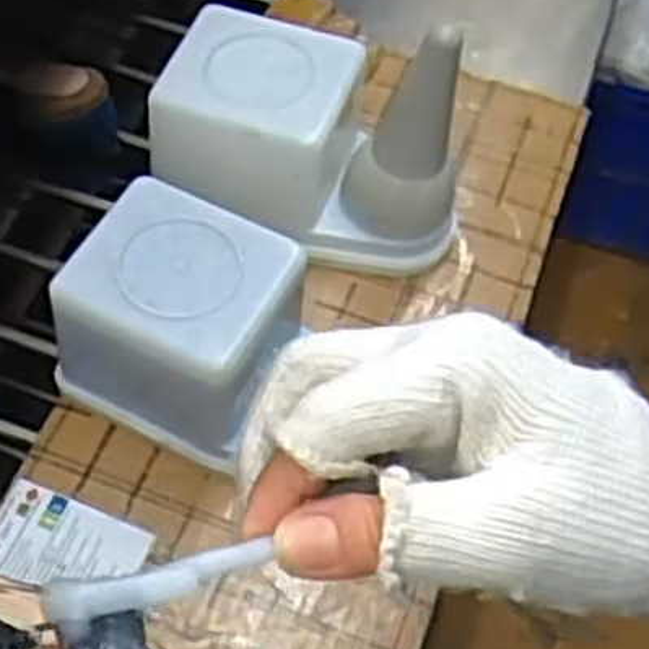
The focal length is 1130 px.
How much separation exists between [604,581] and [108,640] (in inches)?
5.04

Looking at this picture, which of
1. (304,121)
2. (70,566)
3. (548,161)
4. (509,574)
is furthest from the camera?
(548,161)

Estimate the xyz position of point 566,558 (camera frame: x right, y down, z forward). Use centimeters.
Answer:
(5.7, 5.6, 28.3)

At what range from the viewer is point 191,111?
0.656 metres

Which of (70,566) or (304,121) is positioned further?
(304,121)

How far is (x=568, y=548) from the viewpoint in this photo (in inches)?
11.13

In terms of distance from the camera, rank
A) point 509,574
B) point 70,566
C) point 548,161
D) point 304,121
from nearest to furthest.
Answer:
point 509,574 < point 70,566 < point 304,121 < point 548,161

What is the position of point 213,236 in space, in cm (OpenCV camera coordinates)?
(-6.0, -4.7, 60.3)

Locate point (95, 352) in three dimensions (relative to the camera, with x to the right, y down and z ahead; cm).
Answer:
(-12.6, 1.5, 60.9)

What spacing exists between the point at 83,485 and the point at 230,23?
0.297 m

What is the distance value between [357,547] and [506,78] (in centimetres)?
64.8

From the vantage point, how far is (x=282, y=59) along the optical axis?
0.689m

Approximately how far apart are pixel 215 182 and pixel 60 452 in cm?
19.2

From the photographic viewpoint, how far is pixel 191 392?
0.595 meters

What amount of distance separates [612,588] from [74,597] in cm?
13.7

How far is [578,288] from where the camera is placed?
1.831 metres

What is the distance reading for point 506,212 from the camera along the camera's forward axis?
2.530ft

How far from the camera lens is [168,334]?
1.851 feet

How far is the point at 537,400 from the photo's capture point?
0.292m

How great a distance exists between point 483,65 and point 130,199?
0.362m

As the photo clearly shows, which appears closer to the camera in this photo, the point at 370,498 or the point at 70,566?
the point at 370,498

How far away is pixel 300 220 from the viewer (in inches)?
27.58

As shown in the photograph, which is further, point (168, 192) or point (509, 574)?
point (168, 192)
